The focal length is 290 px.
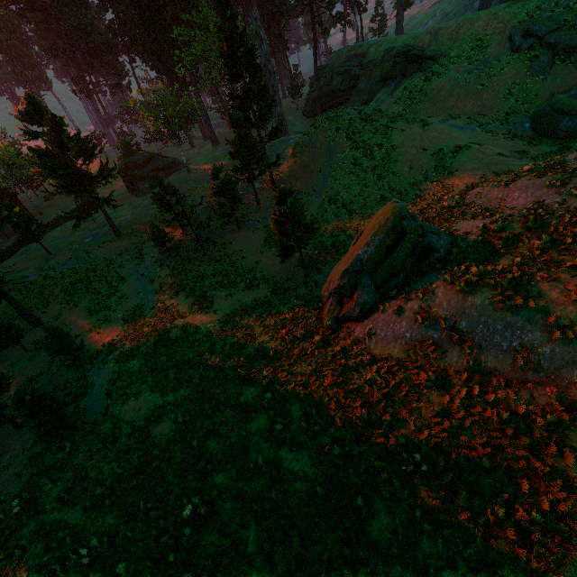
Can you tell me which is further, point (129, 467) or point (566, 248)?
point (129, 467)

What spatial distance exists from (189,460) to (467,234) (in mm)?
14683

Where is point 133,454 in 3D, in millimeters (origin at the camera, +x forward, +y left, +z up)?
(11648, 6243, -6716)

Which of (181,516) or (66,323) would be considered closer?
(181,516)

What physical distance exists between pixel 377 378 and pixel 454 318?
3.25m

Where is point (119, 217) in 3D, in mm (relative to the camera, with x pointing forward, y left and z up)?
(37875, 22192, 9291)

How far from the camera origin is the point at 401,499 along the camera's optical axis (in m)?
7.00

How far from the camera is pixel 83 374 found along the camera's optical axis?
60.5ft

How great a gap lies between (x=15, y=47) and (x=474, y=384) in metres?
99.6

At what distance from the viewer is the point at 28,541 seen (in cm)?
1018

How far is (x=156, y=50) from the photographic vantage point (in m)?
43.8

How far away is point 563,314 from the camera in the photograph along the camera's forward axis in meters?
8.12

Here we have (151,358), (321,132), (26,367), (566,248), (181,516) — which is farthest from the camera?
(321,132)

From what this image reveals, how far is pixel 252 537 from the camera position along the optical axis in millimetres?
7875

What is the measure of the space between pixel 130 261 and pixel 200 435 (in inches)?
966

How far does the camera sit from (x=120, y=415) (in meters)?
13.6

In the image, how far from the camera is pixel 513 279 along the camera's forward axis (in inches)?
358

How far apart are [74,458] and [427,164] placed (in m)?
27.4

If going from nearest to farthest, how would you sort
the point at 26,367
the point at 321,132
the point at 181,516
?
the point at 181,516 → the point at 26,367 → the point at 321,132

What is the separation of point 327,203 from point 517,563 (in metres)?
24.1

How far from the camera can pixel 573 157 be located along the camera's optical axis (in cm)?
1500

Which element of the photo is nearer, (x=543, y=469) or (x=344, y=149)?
(x=543, y=469)

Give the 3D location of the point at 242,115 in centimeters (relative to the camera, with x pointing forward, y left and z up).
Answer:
(2598, 418, 1555)
